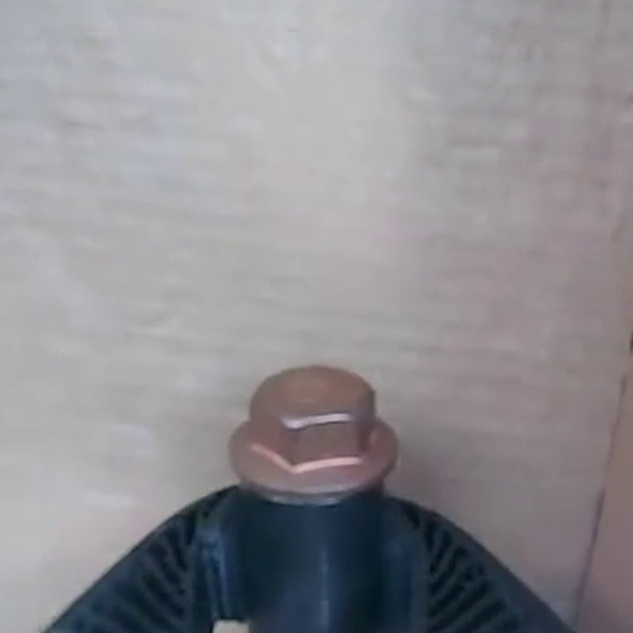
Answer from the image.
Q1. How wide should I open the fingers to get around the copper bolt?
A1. ~0.8 inches

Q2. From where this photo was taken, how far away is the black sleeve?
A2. ~4.3 inches

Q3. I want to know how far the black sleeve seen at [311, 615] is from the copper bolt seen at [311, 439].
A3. ~0.9 inches

